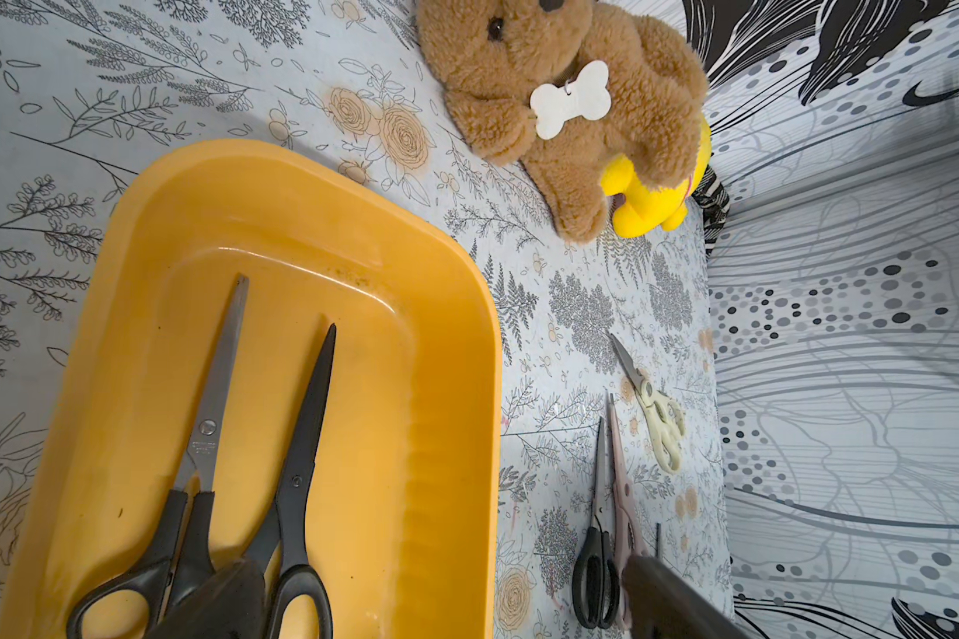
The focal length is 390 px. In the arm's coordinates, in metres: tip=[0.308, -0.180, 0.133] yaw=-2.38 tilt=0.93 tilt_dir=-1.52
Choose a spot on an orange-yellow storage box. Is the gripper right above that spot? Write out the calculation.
Orange-yellow storage box: pixel (438, 375)
Spot straight below the gripper: (270, 507)
Offset right in the image ≈ 0.085 m
Offset up in the image ≈ 0.061 m
Image right, in the arm's axes = (cos(yaw), sin(yaw)) = (cos(-2.38), sin(-2.38)) = (-0.724, -0.690)
Image up, in the arm's axes = (-sin(yaw), cos(yaw)) = (0.690, -0.724)
Move = offset right * image right + offset up * image up = 0.085 * (-0.724, -0.690) + 0.061 * (0.690, -0.724) = (-0.019, -0.103) m
Target = tip + move = (0.308, -0.180) + (-0.019, -0.103) = (0.289, -0.283) m
Length of the move = sqrt((-0.019)^2 + (-0.103)^2) = 0.105 m
Lined up (within 0.02 m)? 0.105 >= 0.02, so no
